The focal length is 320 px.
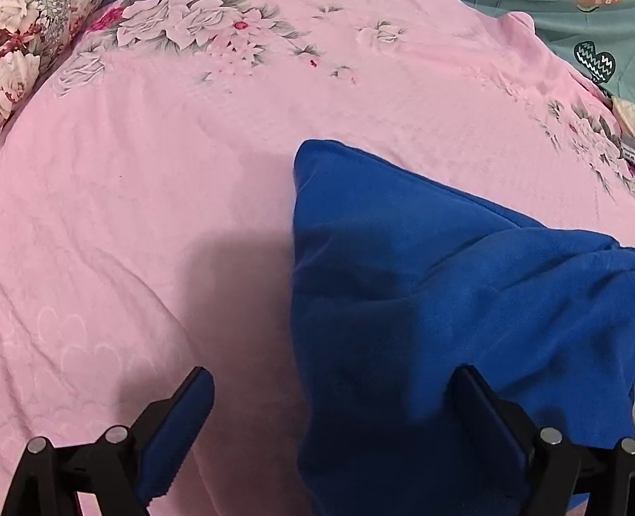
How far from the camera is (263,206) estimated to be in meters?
0.178

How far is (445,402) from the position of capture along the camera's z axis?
0.297 ft

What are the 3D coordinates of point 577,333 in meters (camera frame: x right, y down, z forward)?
(0.104, 0.028, 0.094)

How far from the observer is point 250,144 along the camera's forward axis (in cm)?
19.7

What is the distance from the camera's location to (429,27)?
1.046 ft

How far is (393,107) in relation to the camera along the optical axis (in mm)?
241

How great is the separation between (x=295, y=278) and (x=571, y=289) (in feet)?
0.388

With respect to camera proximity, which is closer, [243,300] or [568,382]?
[568,382]

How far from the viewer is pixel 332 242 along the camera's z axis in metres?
0.131

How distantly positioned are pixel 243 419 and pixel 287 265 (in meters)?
0.080

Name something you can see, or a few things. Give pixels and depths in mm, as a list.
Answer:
- pink bedsheet [125,211]: 162 mm

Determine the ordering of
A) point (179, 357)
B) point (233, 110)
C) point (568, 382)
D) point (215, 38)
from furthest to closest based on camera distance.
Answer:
point (215, 38) > point (233, 110) > point (179, 357) > point (568, 382)

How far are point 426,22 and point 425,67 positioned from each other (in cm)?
12.9

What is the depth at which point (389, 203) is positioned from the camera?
5.56 inches

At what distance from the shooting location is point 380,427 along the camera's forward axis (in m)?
0.091

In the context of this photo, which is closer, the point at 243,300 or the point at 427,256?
the point at 427,256

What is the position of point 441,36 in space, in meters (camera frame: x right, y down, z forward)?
(0.151, -0.284, 0.311)
